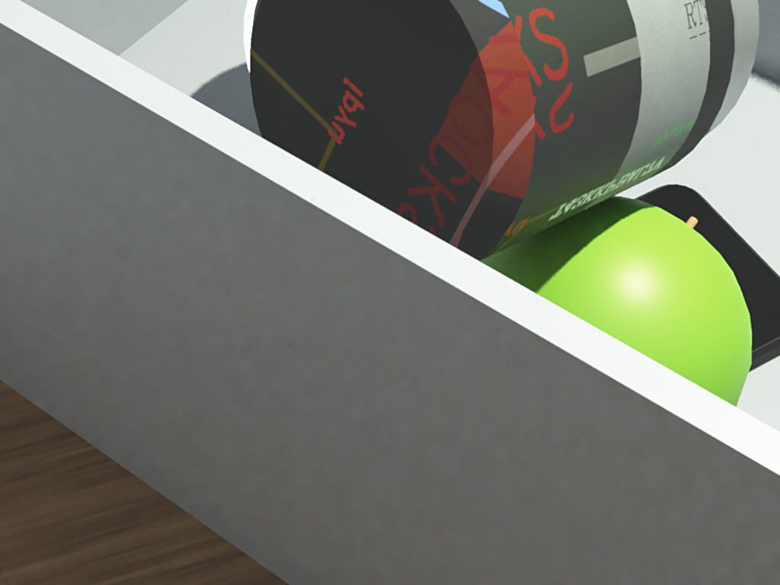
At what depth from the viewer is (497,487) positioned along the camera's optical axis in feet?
0.97

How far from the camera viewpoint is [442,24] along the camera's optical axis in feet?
1.00

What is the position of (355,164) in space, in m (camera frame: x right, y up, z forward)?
(-0.008, 0.029, 0.335)

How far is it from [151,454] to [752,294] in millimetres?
187

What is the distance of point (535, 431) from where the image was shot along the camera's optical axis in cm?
27.2

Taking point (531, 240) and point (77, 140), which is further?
point (531, 240)

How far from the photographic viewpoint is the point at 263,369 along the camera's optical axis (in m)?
0.33

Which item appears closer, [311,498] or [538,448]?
[538,448]

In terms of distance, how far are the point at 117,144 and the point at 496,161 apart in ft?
0.25

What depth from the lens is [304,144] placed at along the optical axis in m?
0.34

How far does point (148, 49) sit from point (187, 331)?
0.727 feet

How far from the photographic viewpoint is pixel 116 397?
398 millimetres

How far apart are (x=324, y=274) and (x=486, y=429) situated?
0.04 meters

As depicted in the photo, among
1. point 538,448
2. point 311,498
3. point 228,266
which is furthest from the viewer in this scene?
point 311,498

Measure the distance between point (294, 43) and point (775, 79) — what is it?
247 mm

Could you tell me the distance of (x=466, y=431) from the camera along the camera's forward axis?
0.29 meters

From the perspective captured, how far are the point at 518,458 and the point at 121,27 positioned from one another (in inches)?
11.81

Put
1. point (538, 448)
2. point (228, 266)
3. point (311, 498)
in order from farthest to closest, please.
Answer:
point (311, 498)
point (228, 266)
point (538, 448)

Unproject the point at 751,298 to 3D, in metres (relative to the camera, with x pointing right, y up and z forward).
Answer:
(0.110, -0.002, 0.455)

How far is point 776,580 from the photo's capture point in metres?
0.25

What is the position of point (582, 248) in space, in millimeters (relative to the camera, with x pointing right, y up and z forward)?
(47, 11, 369)

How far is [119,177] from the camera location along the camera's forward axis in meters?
0.31
